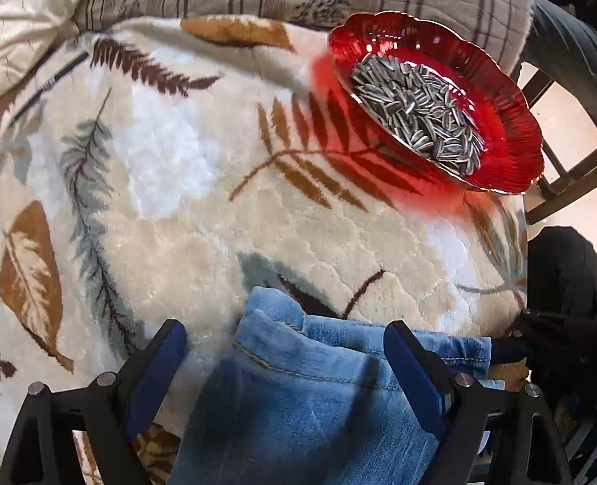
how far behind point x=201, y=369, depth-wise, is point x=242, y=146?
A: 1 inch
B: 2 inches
B
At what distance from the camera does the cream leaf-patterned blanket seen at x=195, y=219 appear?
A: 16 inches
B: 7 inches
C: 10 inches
B
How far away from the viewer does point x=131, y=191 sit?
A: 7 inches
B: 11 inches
A
